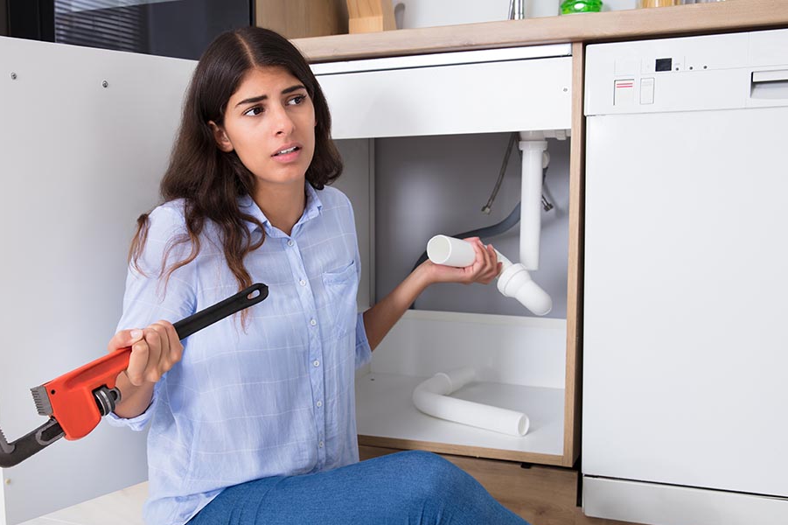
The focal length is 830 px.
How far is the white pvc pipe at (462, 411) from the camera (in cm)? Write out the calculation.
Edges: (413, 391), (530, 420)
True span ≈ 22.8 cm
Apparent span = √((530 - 413)² + (420 - 391)²) = 121 px
Depth = focal length · true span / apparent span = 830 · 22.8 / 121 = 156.4 cm
